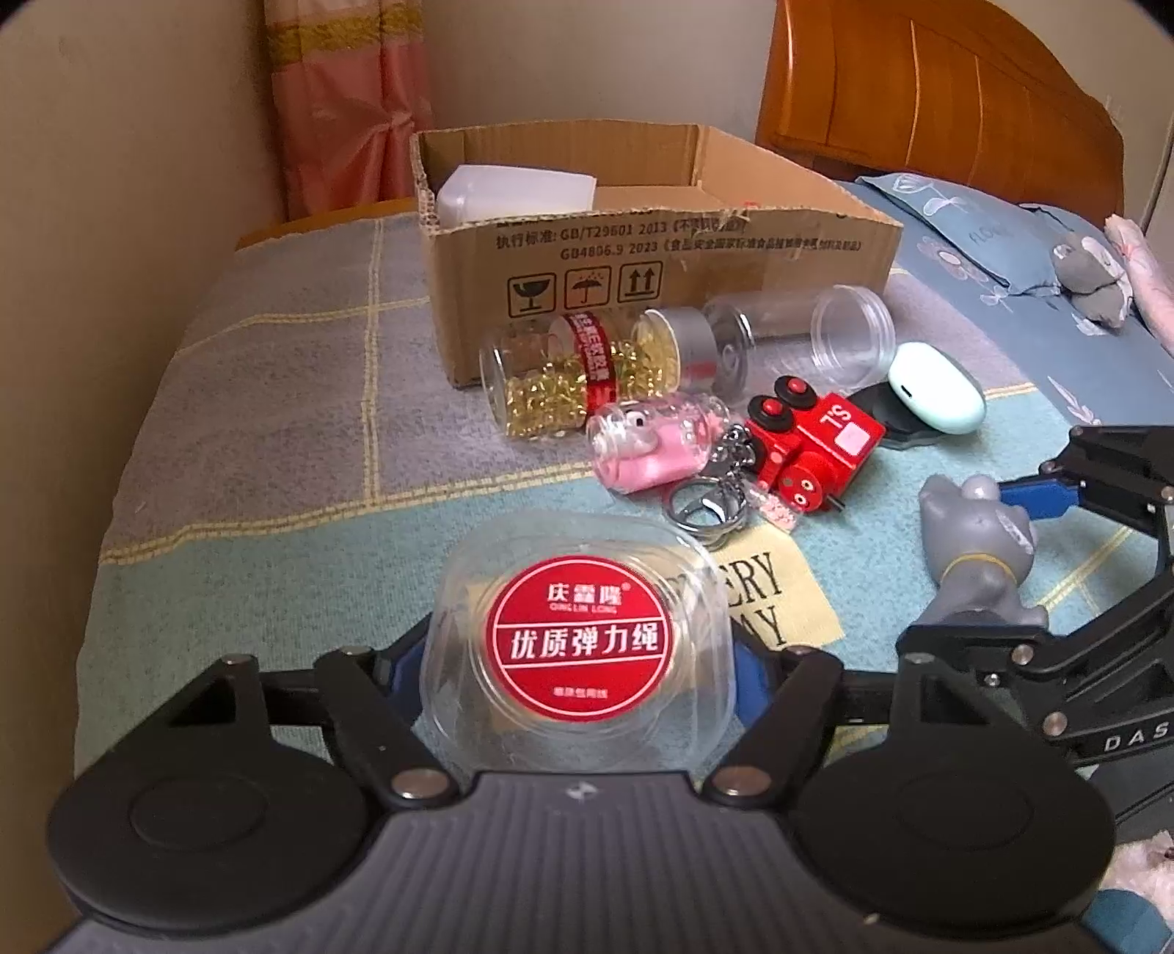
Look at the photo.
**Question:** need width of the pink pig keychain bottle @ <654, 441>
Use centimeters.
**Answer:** 3.1

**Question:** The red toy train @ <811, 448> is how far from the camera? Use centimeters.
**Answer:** 19.3

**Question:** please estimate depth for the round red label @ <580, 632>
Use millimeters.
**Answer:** 120

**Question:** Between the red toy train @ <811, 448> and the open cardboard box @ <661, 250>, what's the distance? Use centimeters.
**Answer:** 10.2

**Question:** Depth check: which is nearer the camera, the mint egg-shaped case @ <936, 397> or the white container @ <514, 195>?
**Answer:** mint egg-shaped case

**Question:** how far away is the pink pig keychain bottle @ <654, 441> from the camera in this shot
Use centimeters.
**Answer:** 19.4

